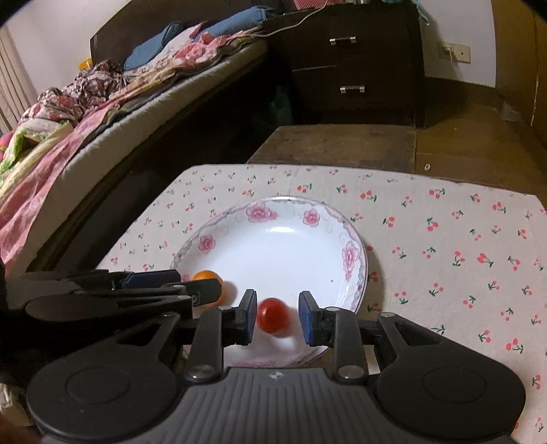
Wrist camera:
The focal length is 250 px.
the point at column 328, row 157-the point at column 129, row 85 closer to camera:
the point at column 328, row 157
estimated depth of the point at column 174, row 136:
20 inches
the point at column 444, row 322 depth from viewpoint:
6 inches
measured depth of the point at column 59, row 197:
11 inches
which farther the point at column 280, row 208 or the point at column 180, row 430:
the point at column 280, row 208
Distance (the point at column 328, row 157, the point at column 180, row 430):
15 inches
